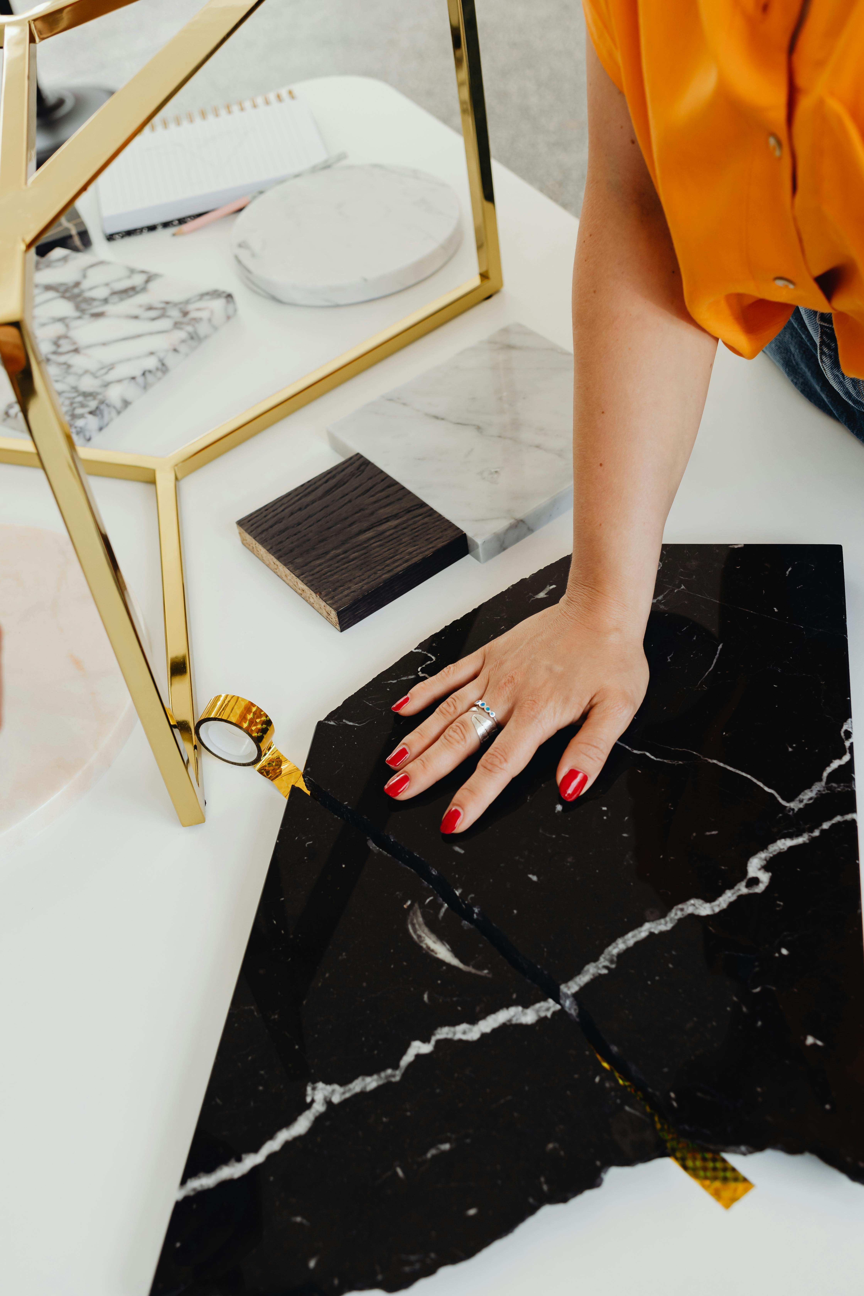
Q1. narrower than 0.3 meters, the marble tile sample located at [478, 438]? (Y/N)
A1. Y

Q2. What would a ruler say the round white marble disc located at [347, 233] is, lengthwise, in m? Roughly is fine. Number only.
A2. 0.2

Q3. Compare the depth of the spiral notebook and the marble tile sample located at [478, 438]. Which is farther?
A3. spiral notebook

